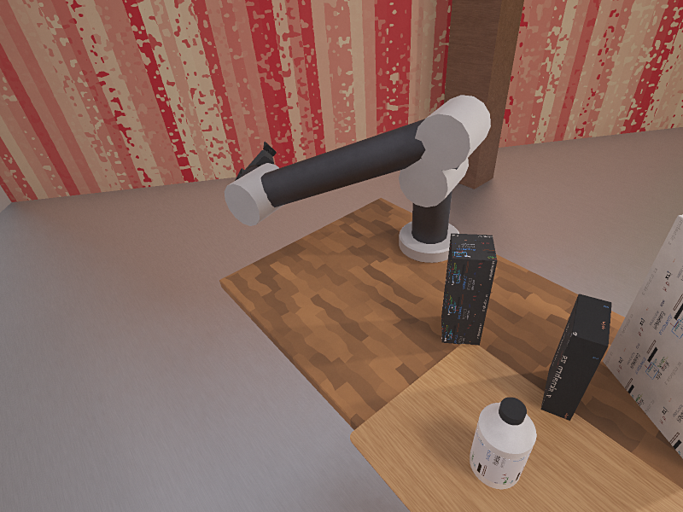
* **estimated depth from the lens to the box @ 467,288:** 66.0 centimeters
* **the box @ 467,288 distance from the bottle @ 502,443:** 24.4 centimeters
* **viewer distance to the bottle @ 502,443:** 49.0 centimeters
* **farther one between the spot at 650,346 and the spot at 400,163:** the spot at 400,163
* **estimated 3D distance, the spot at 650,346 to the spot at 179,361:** 181.0 centimeters
